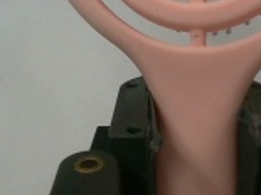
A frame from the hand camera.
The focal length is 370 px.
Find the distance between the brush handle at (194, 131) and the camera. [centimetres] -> I'd say 7.4 centimetres.
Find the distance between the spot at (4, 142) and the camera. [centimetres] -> I'd say 22.6 centimetres.
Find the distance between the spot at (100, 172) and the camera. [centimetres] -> I'd say 6.8 centimetres.
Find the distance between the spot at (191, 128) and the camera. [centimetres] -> I'd say 7.4 centimetres.
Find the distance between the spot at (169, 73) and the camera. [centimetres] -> I'd say 7.2 centimetres.
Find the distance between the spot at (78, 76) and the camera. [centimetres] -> I'd say 25.0 centimetres.
